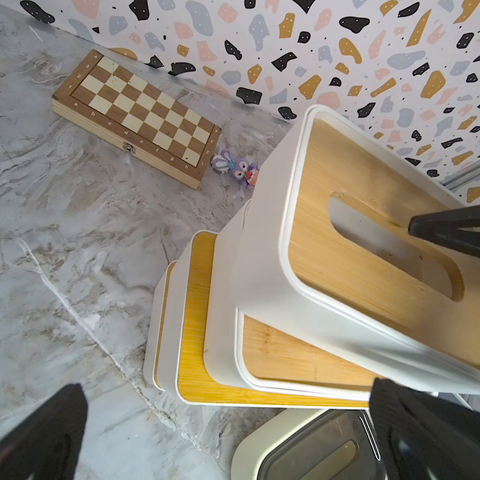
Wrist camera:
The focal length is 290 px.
Advance the TCP 20 cm along its approach direction: would it remain short of the small purple toy? Reply YES or NO.
YES
How far is the small purple toy laterally from where the fingertips are?
Left: 1.0 cm
